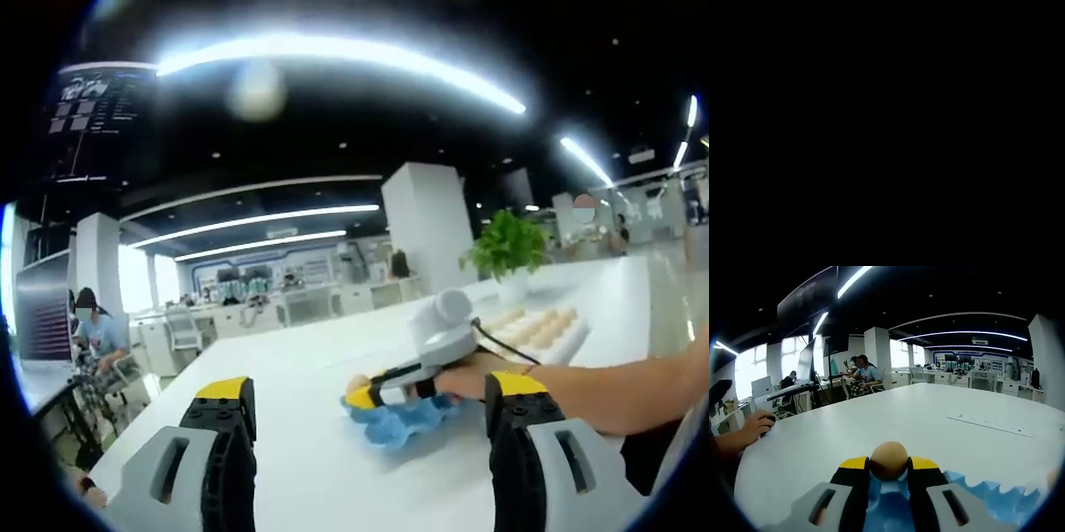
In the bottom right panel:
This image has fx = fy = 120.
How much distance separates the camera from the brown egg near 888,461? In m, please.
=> 0.095 m
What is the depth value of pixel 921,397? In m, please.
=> 0.521 m
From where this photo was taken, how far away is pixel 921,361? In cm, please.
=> 533.2 cm
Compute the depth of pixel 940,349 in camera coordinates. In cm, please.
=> 522.7 cm
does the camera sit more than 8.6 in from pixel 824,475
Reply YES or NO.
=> NO
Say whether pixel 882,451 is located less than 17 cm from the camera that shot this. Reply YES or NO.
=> YES
